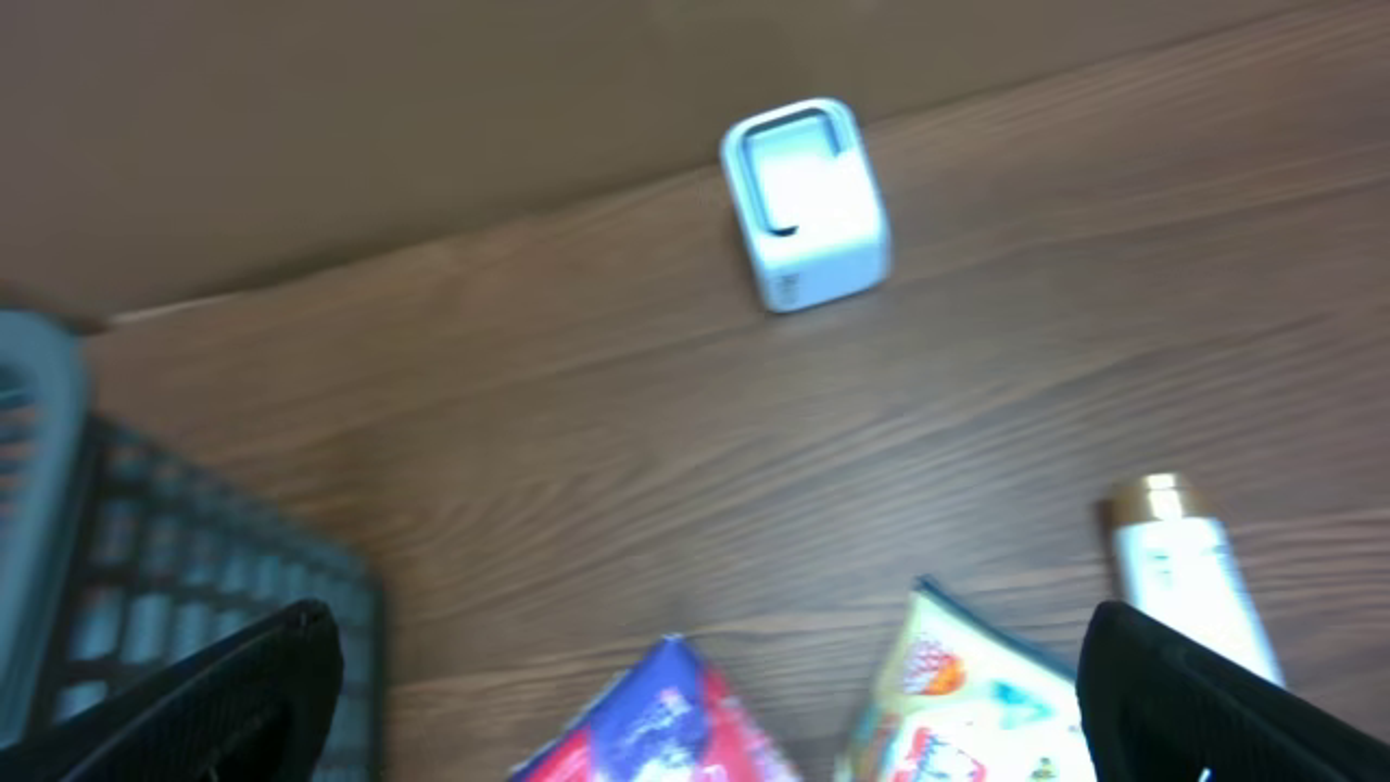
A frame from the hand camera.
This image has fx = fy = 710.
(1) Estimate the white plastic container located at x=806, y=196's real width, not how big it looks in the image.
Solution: 9.6 centimeters
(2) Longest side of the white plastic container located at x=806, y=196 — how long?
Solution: 13.7 centimeters
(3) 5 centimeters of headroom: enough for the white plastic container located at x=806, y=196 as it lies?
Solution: no
